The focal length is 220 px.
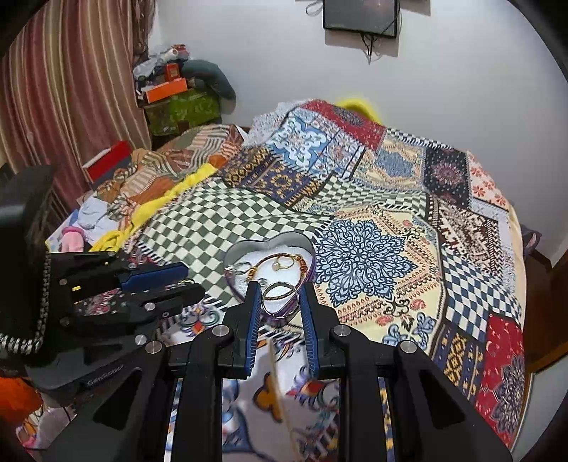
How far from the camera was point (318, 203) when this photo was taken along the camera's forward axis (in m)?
0.379

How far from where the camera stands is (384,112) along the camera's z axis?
1.021m

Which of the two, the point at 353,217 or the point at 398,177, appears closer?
the point at 353,217

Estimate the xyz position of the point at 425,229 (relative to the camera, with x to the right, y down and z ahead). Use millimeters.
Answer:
(215, -8, 266)

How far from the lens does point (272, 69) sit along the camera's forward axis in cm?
113.7

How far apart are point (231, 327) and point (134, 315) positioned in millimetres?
73

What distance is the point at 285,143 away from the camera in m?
0.461

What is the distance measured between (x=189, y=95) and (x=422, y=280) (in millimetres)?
1594

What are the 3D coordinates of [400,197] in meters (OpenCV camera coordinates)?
(0.219, -0.067, 0.339)

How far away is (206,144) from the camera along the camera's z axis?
0.906 meters

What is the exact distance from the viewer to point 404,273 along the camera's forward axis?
216mm

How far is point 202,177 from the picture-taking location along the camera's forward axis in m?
0.508

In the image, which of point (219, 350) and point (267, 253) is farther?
point (267, 253)

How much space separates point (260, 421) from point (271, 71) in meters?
1.590

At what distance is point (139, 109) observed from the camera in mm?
1244

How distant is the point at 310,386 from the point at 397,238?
0.214m

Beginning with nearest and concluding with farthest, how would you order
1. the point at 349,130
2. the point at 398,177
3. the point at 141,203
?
the point at 398,177 → the point at 349,130 → the point at 141,203
